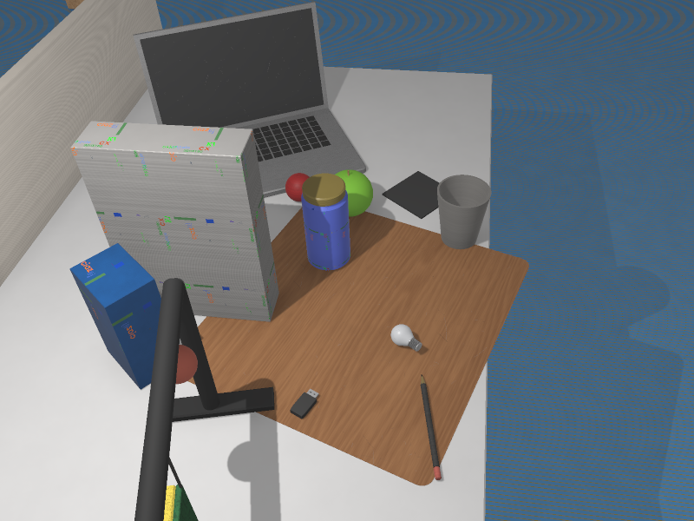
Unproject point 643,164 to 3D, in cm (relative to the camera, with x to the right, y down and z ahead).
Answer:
(101.3, -32.8, 224.4)

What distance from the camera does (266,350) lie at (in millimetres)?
918

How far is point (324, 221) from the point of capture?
0.950 meters

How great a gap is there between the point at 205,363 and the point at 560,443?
1022 mm

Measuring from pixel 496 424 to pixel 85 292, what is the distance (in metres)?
1.055

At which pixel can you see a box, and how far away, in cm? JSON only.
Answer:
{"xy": [186, 210], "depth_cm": 82.4}

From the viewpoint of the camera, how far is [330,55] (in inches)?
114.11

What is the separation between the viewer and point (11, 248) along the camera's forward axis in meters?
1.055

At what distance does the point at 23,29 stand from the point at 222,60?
2507mm

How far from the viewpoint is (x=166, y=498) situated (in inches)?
24.36

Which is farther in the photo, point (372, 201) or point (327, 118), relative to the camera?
point (327, 118)

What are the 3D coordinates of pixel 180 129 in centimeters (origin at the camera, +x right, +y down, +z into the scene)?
(-20.2, -15.9, 79.7)

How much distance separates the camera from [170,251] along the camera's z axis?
88.1 cm

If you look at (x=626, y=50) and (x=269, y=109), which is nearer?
(x=269, y=109)

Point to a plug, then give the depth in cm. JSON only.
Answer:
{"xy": [304, 404], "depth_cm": 84.3}

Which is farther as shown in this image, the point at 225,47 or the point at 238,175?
the point at 225,47

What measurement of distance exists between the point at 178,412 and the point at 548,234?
4.799ft

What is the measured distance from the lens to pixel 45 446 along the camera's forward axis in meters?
0.822

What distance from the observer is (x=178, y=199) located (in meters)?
0.813
